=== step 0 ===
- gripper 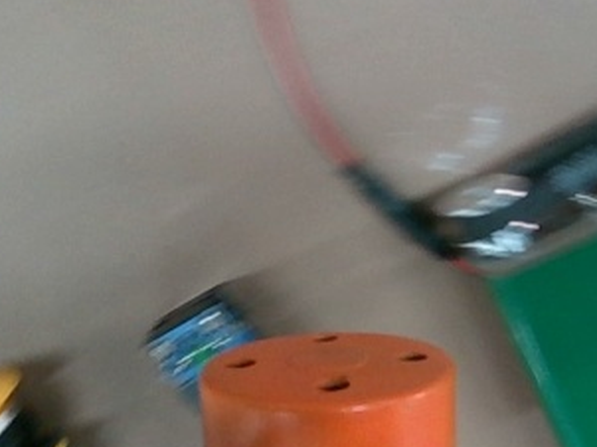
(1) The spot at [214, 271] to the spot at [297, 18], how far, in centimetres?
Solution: 11.1 centimeters
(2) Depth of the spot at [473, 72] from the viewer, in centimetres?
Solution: 30.8 centimeters
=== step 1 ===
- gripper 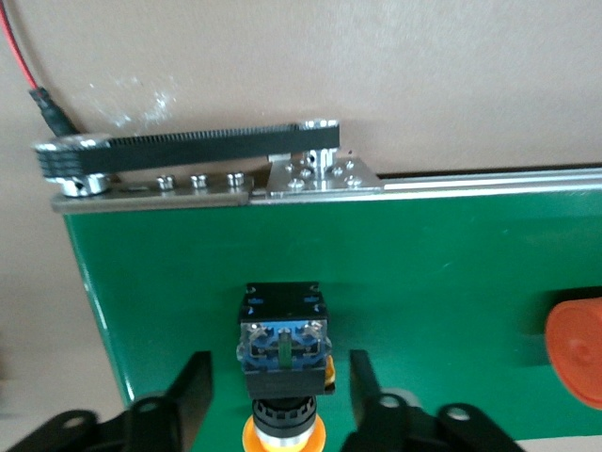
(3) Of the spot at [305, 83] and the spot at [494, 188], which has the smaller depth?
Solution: the spot at [494, 188]
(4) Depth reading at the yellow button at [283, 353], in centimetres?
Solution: 14.2 centimeters
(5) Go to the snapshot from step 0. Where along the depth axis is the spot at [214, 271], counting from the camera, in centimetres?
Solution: 33.5 centimeters
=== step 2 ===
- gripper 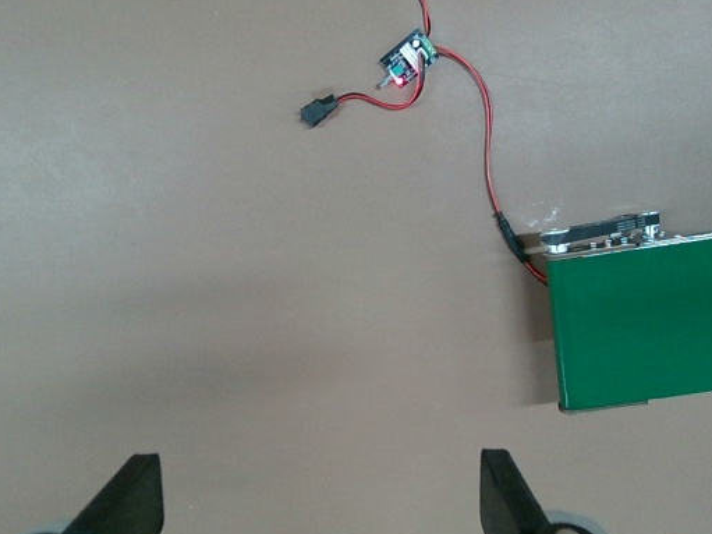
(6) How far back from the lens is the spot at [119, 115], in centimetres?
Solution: 55.4 centimeters
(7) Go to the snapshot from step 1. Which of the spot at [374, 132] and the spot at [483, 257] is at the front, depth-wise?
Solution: the spot at [483, 257]
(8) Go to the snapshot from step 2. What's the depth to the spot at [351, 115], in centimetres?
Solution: 54.7 centimeters
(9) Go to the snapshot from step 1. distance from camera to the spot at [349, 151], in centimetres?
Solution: 20.9 centimeters
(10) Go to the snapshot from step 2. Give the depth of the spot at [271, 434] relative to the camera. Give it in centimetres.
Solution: 60.9 centimeters
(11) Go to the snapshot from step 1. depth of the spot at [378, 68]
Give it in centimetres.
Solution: 19.3 centimeters
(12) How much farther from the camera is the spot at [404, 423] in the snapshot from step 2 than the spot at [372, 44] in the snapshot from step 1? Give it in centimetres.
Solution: 41.3 centimeters
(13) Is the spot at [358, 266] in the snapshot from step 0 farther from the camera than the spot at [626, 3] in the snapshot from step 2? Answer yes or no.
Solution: no
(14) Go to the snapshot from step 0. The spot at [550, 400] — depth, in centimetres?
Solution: 27.6 centimeters
